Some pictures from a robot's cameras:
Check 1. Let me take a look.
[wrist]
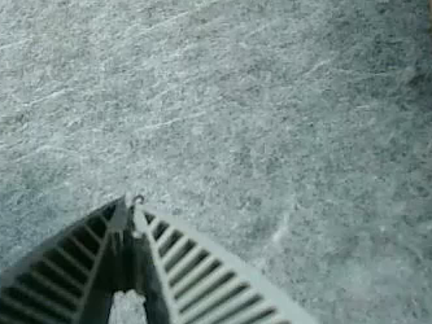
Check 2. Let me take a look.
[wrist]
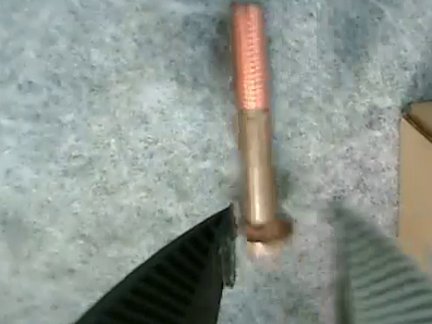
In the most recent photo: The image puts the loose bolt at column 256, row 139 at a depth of fifteen centimetres.
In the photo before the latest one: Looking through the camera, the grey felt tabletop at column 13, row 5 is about twenty-one centimetres away.
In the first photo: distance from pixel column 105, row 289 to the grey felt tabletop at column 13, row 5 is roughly thirteen centimetres
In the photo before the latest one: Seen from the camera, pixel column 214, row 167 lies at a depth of eighteen centimetres.
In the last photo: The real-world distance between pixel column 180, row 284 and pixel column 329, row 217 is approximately eight centimetres.
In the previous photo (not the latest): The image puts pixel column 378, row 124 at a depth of eighteen centimetres.
